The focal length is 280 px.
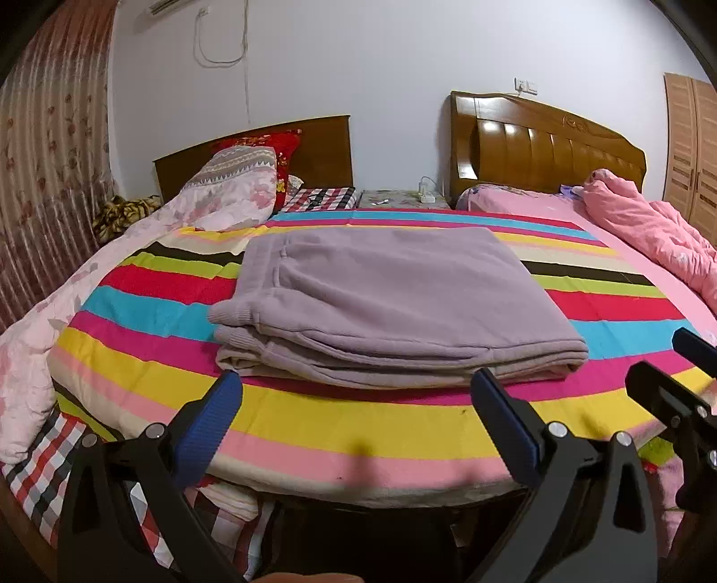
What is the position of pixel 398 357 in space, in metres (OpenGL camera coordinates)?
(0.026, -0.039, -0.174)

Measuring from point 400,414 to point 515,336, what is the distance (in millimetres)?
99

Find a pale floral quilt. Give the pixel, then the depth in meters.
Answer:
(233, 193), 1.110 meters

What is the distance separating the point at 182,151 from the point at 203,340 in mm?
1924

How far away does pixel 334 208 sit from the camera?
49.95 inches

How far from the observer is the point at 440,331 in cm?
18.6

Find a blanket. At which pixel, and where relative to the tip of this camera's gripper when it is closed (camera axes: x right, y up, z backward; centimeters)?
[403, 431], offset (3.1, -5.4, -3.6)

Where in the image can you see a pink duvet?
[650,229]

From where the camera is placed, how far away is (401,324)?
0.20 metres

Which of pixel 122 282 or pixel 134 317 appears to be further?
pixel 122 282

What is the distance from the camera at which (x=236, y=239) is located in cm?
50.0

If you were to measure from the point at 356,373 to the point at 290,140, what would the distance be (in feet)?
5.10

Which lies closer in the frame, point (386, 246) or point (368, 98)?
point (386, 246)

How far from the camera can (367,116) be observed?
4.528 feet

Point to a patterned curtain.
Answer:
(41, 180)

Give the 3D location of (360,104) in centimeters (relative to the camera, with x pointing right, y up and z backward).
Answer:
(1.4, 112.0, -133.8)

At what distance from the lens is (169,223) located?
1.15m

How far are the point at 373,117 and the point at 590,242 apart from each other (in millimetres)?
1376

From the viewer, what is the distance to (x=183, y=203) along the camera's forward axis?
1199 millimetres

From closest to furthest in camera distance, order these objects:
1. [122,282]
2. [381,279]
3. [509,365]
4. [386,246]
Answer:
[509,365]
[381,279]
[386,246]
[122,282]

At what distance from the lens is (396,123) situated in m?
1.39
